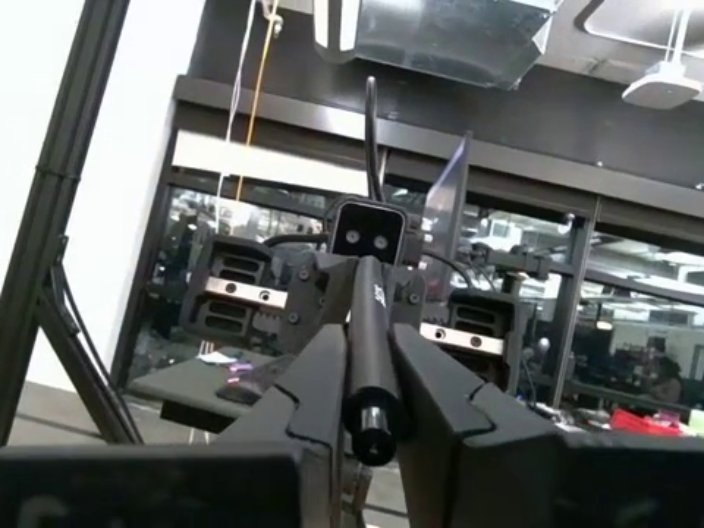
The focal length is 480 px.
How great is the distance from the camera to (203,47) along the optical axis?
9.279 feet

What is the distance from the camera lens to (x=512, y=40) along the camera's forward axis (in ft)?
8.349

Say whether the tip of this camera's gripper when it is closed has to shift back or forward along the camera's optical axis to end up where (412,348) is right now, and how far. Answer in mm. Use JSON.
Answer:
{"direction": "back", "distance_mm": 18}

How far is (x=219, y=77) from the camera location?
9.269 feet

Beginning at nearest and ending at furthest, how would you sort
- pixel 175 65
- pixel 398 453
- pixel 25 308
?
pixel 398 453 < pixel 25 308 < pixel 175 65

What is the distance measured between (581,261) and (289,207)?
1934mm

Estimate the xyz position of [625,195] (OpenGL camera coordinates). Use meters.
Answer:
(1.744, 0.436, -3.157)

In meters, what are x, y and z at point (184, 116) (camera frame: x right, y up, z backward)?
(-1.019, 0.892, -2.813)

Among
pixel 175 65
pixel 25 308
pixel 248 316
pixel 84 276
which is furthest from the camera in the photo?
pixel 175 65

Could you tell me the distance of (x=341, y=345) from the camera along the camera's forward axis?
9.4 centimetres

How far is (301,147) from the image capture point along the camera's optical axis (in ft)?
9.332

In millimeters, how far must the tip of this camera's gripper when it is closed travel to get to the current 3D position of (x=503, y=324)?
183

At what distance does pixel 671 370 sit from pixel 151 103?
144.03 inches

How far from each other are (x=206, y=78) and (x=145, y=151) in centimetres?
58.7

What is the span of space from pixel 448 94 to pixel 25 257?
3060mm

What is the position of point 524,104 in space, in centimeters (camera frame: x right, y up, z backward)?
(110.9, 103.0, -315.7)

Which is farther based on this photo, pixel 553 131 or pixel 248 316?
pixel 553 131

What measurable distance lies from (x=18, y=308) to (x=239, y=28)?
2852mm

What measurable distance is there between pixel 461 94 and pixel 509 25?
0.695 meters

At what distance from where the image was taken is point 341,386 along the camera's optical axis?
76mm

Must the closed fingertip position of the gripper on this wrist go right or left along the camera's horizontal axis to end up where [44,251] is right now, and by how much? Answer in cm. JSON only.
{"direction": "left", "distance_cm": 29.6}

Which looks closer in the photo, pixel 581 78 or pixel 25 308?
pixel 25 308

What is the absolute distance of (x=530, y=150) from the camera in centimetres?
314.1

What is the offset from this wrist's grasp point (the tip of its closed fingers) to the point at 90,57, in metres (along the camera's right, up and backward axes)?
(-0.247, 0.211, -0.315)

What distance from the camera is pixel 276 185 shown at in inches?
112.02

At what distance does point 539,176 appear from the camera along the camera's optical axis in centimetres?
312.8

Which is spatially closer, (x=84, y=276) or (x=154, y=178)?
(x=84, y=276)
